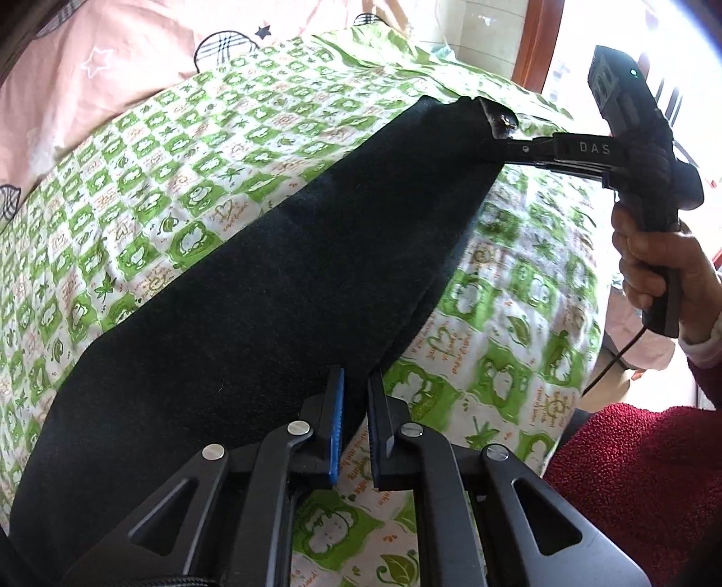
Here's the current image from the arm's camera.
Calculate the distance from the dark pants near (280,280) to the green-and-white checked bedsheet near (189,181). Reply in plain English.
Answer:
The straight-line distance between the dark pants near (280,280) and the green-and-white checked bedsheet near (189,181) is 19.1 cm.
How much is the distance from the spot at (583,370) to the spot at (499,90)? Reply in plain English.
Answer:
Going straight from the spot at (583,370) to the spot at (499,90) covers 60.7 cm.
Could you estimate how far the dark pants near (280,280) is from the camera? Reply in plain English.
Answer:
The dark pants near (280,280) lies at roughly 14.5 cm from the camera.
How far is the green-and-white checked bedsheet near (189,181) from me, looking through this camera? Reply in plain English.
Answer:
The camera is separated from the green-and-white checked bedsheet near (189,181) by 22.9 cm.
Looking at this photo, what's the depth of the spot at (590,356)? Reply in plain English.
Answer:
The distance between the lens and the spot at (590,356) is 15.5 cm.
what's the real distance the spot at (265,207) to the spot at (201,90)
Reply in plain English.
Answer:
The straight-line distance between the spot at (265,207) and the spot at (201,90) is 35.5 cm.
